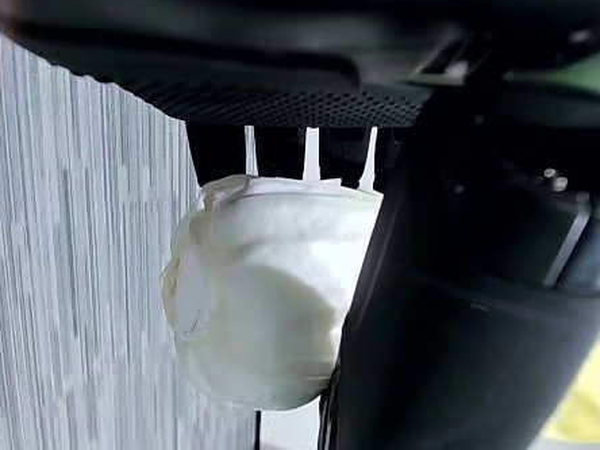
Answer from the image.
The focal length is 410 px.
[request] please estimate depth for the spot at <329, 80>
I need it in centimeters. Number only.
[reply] 6.5
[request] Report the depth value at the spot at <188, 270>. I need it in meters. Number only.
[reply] 0.114
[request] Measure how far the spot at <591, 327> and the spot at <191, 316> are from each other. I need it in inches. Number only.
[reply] 3.6
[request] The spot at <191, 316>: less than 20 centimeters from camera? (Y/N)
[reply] Y
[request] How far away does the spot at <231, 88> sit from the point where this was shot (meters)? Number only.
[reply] 0.070
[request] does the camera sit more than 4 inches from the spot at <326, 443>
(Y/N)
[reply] N
